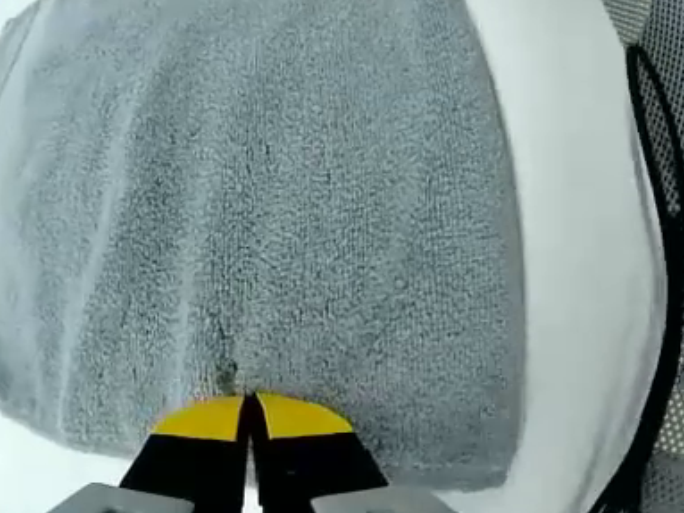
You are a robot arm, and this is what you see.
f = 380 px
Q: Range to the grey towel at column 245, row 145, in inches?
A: 5.4
